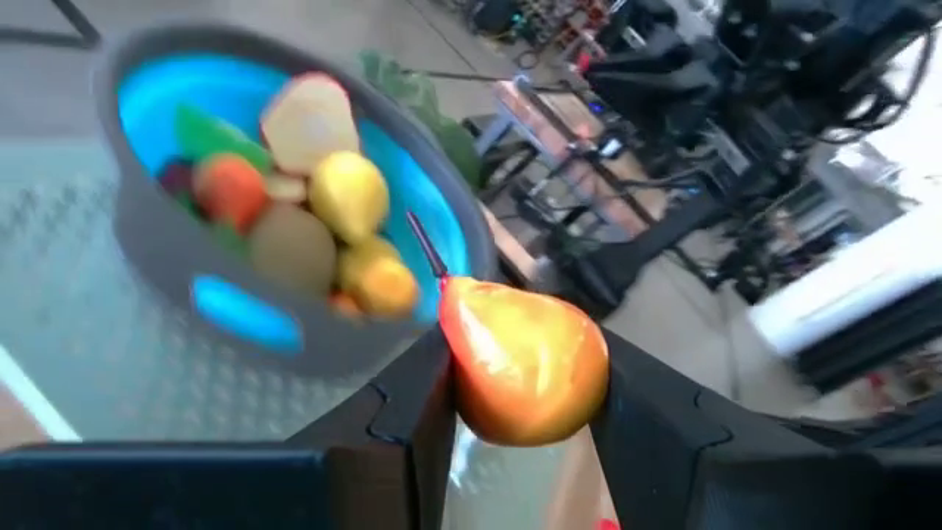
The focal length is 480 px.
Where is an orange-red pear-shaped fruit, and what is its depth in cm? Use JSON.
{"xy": [524, 340], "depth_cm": 7.9}
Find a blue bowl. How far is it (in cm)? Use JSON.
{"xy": [217, 68], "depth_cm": 24.0}
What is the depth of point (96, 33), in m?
1.740
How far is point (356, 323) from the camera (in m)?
0.167
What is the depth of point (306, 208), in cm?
25.2
